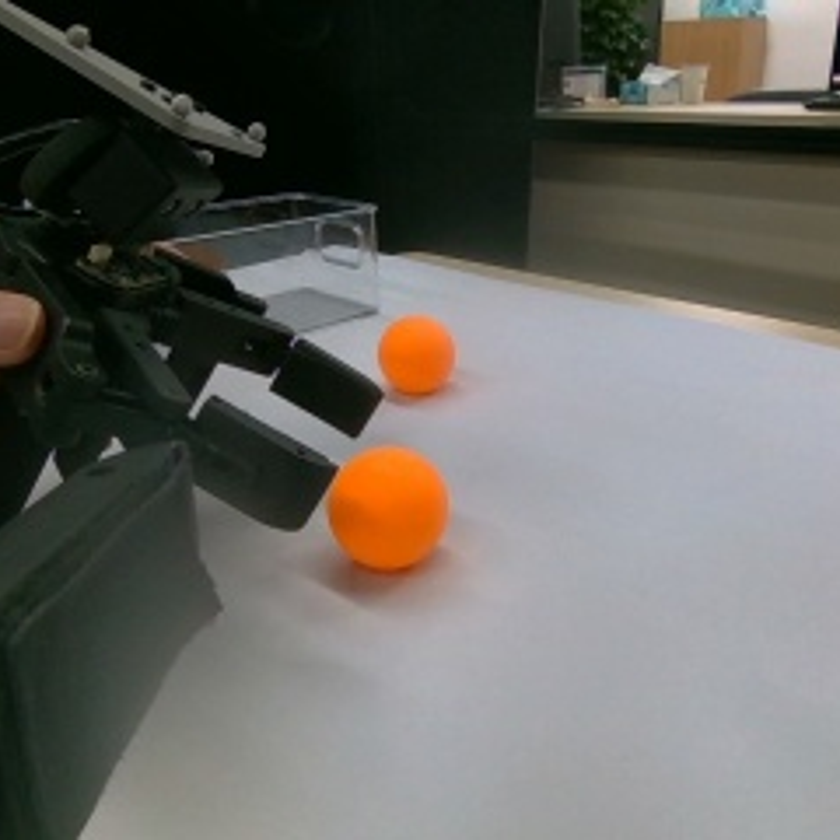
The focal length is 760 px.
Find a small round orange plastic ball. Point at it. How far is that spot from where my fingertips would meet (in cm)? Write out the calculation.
Where the fingertips would meet: pixel (538, 463), depth ≈ 11.2 cm
Small round orange plastic ball: pixel (390, 495), depth ≈ 23.4 cm
Forward = object depth − fingertip depth = 23.4 − 11.2 = 12.2 cm
Right of the fingertips ≈ -3.6 cm
Down from the fingertips ≈ 1.7 cm
Distance = √(forward² + right² + down²) = √(12.2² + (-3.6)² + 1.7²) = 12.8 cm
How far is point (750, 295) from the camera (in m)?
1.603
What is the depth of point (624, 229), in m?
1.758
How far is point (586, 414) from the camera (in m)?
0.365
